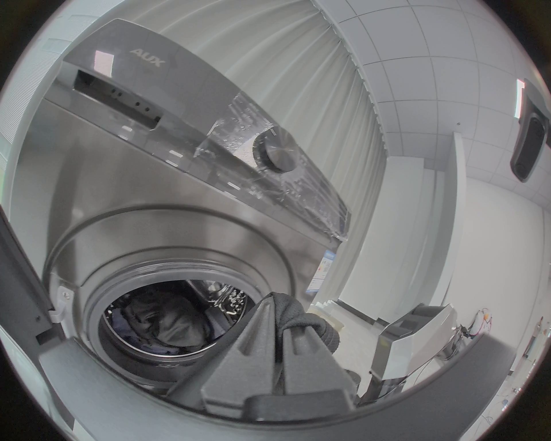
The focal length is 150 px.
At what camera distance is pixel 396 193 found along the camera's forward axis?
2.07m

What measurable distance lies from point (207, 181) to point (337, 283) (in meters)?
2.31

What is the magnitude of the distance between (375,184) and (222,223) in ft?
8.40

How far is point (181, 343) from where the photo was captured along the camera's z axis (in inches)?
9.57

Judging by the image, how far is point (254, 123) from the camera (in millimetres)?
157

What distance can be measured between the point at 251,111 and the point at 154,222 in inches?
6.48

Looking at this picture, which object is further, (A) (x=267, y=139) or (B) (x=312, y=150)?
(B) (x=312, y=150)

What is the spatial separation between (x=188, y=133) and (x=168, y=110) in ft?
0.10

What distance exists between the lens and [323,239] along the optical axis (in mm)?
306

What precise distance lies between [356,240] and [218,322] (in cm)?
208.7

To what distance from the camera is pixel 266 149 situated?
0.16m

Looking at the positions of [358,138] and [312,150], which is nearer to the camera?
[312,150]

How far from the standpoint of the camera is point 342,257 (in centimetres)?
178.7

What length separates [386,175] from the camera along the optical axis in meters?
2.25

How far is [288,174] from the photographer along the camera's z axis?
0.20 m

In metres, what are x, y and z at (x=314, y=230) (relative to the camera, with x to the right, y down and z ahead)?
(0.076, 0.019, 0.276)

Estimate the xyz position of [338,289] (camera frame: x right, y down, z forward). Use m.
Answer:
(0.989, 1.087, 2.076)

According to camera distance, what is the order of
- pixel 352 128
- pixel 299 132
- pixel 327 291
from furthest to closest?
pixel 327 291
pixel 352 128
pixel 299 132

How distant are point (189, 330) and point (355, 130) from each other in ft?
6.34

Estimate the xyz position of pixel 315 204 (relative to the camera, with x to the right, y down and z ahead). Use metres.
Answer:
(0.071, -0.026, 0.252)

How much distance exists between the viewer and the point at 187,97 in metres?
0.10

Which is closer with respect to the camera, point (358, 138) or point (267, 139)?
point (267, 139)

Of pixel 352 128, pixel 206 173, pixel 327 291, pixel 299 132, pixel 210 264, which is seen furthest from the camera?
pixel 327 291
